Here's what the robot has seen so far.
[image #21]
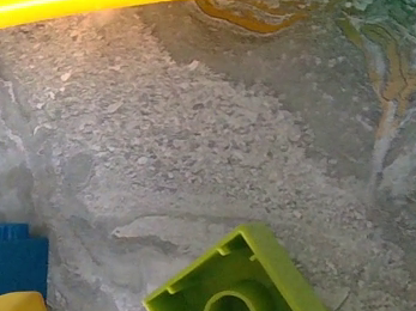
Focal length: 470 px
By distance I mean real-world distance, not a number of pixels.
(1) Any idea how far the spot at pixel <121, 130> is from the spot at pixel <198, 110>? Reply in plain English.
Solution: Roughly 0.027 m.
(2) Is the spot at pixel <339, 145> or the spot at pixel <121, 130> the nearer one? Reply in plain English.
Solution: The spot at pixel <339, 145> is nearer the lens.
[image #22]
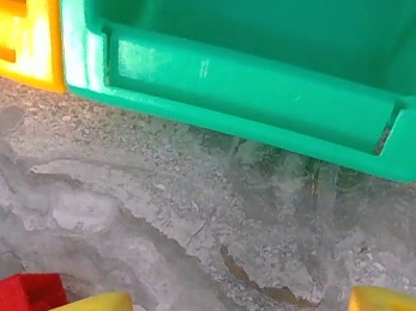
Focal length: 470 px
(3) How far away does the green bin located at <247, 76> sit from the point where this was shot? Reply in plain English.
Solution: About 0.142 m.
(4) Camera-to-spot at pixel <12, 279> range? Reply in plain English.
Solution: About 0.148 m from the camera.
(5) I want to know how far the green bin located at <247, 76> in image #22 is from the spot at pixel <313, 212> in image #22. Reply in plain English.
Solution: 0.062 m
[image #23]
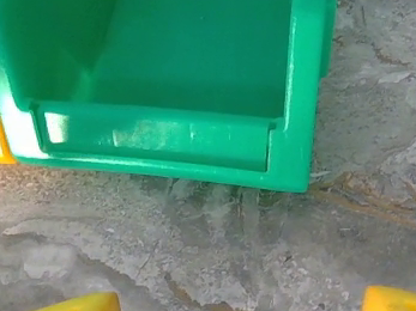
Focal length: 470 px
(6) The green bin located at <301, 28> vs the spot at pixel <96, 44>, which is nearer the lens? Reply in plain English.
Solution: That's the green bin located at <301, 28>.
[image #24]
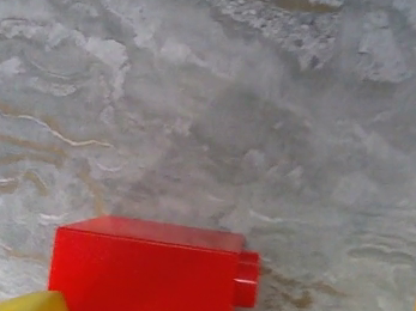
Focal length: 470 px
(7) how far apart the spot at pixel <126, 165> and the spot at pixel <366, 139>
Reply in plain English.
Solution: Just about 0.065 m.
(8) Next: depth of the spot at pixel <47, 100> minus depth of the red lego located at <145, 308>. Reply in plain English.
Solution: Something like 0.037 m.
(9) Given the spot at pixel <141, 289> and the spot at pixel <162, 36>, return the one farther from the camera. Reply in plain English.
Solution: The spot at pixel <162, 36>.
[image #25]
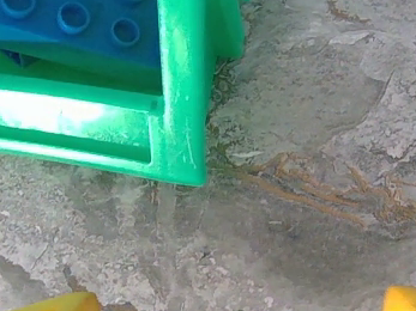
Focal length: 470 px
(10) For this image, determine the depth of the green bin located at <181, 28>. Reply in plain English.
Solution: The green bin located at <181, 28> sits about 0.110 m away.
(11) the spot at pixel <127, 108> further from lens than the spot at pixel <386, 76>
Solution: No.
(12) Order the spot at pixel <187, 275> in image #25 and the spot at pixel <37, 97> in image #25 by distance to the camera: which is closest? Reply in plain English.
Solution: the spot at pixel <37, 97> in image #25
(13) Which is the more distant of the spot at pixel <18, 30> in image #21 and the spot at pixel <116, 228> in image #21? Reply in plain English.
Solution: The farther one is the spot at pixel <18, 30> in image #21.
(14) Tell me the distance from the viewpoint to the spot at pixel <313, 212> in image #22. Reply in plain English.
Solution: Maybe 0.174 m.
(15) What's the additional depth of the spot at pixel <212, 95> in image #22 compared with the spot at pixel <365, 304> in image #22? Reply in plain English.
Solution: By about 0.066 m.
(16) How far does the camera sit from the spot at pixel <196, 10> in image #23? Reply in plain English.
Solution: Somewhere near 0.238 m.
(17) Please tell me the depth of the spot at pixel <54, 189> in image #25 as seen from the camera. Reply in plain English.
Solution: Roughly 0.181 m from the viewpoint.
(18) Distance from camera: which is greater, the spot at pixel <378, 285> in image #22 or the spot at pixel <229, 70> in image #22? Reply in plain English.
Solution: Probably the spot at pixel <378, 285> in image #22.
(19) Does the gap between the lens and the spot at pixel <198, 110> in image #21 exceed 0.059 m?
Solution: Yes.
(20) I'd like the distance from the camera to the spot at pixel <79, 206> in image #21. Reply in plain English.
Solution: That's 0.153 m.
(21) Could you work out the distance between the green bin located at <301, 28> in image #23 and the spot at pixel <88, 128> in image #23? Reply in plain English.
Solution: My estimate is 0.090 m.
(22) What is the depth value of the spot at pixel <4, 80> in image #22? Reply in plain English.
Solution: Roughly 0.199 m from the viewpoint.
